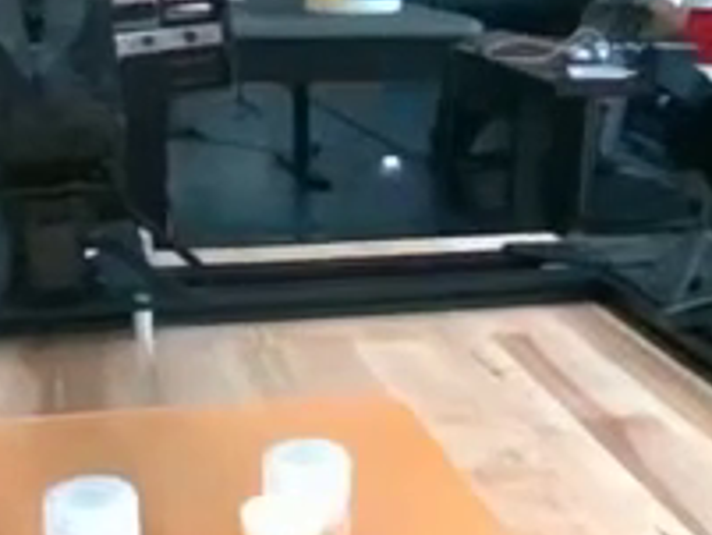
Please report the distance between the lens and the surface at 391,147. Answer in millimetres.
The depth is 3516 mm.

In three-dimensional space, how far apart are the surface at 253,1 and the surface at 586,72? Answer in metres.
Looks like 1.251 m.

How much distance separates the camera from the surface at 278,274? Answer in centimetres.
The camera is 80.2 cm from the surface at 278,274.

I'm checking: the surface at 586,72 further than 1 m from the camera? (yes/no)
Yes

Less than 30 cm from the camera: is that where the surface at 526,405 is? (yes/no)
No

